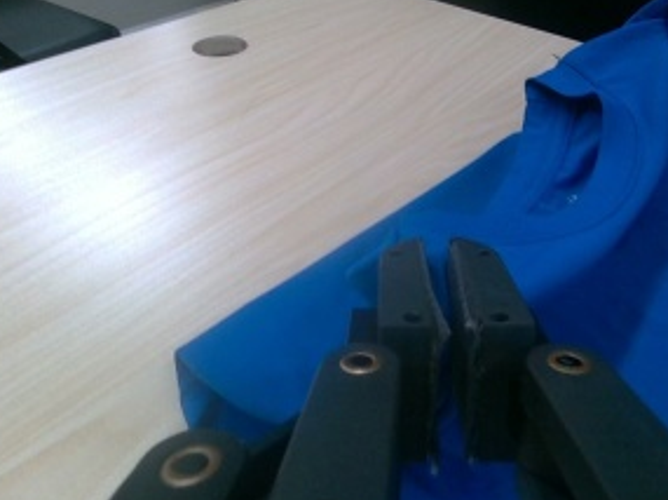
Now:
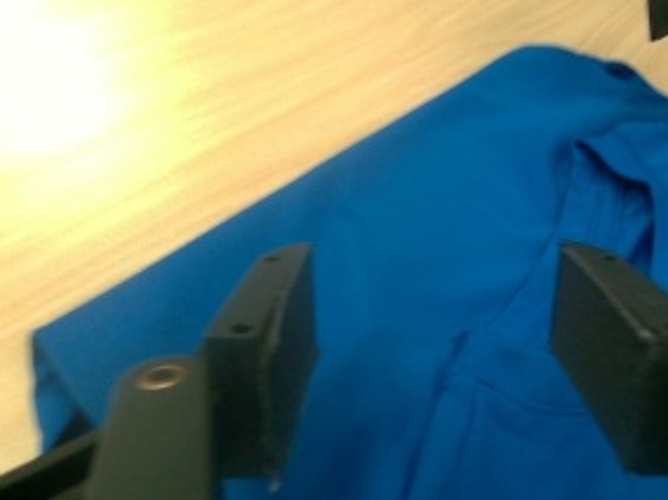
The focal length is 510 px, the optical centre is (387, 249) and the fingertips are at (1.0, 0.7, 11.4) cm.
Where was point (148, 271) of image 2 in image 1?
[257, 301]
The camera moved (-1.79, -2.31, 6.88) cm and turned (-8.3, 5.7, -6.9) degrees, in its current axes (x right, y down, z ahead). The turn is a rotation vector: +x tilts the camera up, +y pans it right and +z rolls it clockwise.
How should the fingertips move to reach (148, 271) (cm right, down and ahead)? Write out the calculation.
Match in image 1: (257, 301)
Lens distortion: small
Corrected for the turn = (257, 301) rotated by (8.3, -5.7, 6.9) degrees = (201, 208)
Shift in y = 208 − 271 = -63 px
Pixels from centre = 208 − 249 = -41 px
Depth = (focal length × move down − pixels from centre × move ahead) ÷ shift = (510 × (-2.31) − (-41) × 6.88) ÷ (-63) = (-1178.1 − (-282.08)) ÷ (-63) = -896.02 ÷ (-63) = 14.2 cm
Right of the camera = (x − centre x) × depth ÷ focal length = (148 − 387) × 14.2 ÷ 510 = -6.7 cm
Down from the camera = (y − centre y) × depth ÷ focal length = (271 − 249) × 14.2 ÷ 510 = 0.6 cm
Offset = (right, down, depth) − fingertips = (-6.7, 0.6, 14.2) − (1.0, 0.7, 11.4) = (-7.7, -0.1, 2.8) cm
Between the fingers? no
